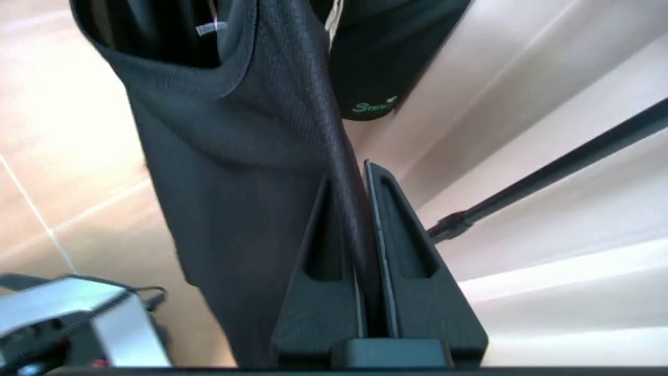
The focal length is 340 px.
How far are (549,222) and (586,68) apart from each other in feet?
0.972

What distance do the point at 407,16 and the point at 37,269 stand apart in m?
1.078

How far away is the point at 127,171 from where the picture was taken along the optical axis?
3.435 ft

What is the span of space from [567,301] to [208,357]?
88.6 centimetres

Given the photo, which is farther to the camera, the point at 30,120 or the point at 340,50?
the point at 30,120

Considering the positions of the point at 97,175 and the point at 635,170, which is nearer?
the point at 635,170

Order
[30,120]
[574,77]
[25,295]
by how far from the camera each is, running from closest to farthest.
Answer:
[574,77] < [25,295] < [30,120]

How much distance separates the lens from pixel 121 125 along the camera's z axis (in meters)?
1.104

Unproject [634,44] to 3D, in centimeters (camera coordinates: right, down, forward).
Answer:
(36.0, -17.2, 39.9)

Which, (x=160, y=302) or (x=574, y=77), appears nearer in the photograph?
(x=574, y=77)

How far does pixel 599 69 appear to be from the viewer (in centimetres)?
44.0

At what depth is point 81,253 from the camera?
36.21 inches

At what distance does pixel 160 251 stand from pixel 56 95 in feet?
2.041

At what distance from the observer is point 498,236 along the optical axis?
74.8cm

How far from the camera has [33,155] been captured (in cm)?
97.7

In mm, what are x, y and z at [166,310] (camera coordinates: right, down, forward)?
(-466, 341, 930)

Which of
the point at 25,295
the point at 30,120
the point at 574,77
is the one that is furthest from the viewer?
the point at 30,120

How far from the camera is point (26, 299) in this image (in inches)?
26.84

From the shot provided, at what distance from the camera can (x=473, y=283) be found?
86.2 centimetres

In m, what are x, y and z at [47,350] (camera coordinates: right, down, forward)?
(-0.569, 0.322, 0.659)

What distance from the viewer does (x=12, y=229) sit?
890mm

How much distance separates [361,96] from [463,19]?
0.210 meters

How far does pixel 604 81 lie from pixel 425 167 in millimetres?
417
